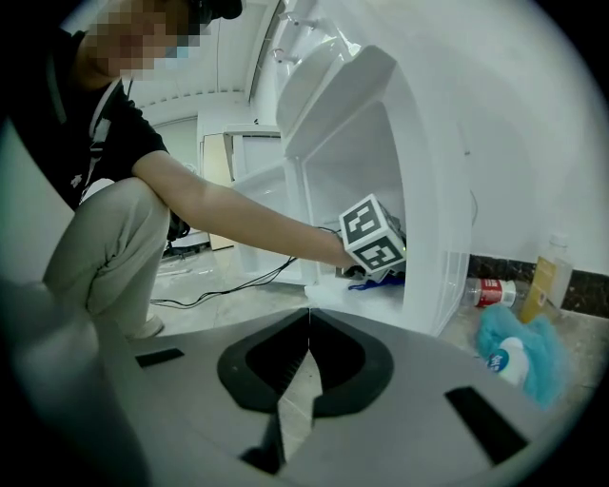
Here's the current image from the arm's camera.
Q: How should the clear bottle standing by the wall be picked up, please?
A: Please grip it gently around the middle and keep it upright, so that it isn't crushed or spilled.
Q: Which sits further from the lens, point (287, 187) or the cabinet at (428, 190)?
A: point (287, 187)
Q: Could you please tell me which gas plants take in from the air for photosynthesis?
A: Plants take in carbon dioxide from the air for photosynthesis.
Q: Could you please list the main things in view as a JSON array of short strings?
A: ["crouching person", "cube with black and white markers", "open white cabinet or appliance", "black cables", "bottles", "blue mesh-like bundle", "gripper"]
Q: Calculate the distance from point (287, 187) to the cabinet at (428, 190). In centimetres, please.
A: 30.6
Q: Depth of point (310, 176) from the viewer, in centimetres?
A: 33.4
Q: quick q: point (355, 224) under 10 cm from the cam?
A: nope
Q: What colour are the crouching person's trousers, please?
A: Light beige or off-white
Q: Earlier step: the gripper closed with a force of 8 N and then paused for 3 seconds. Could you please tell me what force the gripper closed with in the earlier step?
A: The gripper closed with a force of 8 N.
